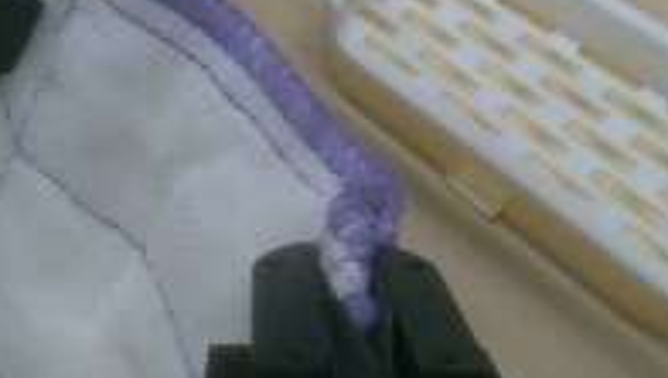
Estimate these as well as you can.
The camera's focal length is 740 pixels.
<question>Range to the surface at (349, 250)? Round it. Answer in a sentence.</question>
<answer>In this image, the depth of the surface at (349, 250) is roughly 4 in.</answer>
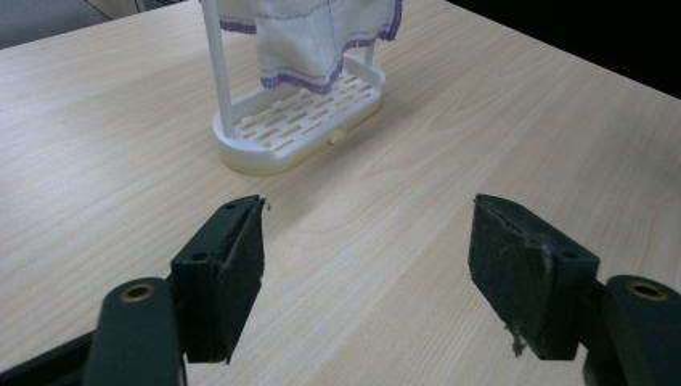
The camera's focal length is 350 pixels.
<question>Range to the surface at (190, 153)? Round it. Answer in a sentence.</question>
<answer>In this image, the depth of the surface at (190, 153) is roughly 10 in.</answer>
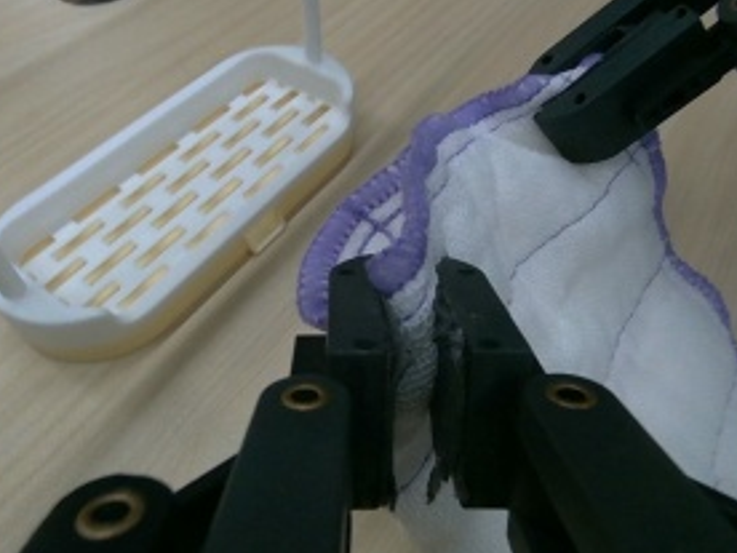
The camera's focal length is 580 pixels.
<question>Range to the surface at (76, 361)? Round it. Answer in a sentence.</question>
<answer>In this image, the depth of the surface at (76, 361) is roughly 8 in.</answer>
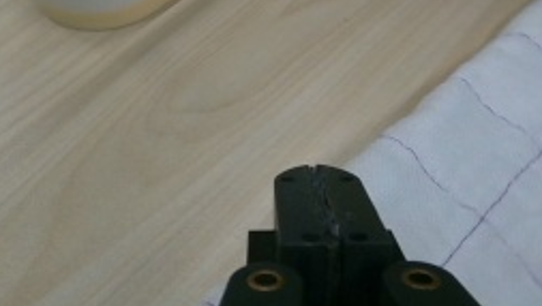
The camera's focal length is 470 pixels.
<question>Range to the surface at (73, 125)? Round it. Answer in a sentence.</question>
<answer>In this image, the depth of the surface at (73, 125) is roughly 7 in.</answer>
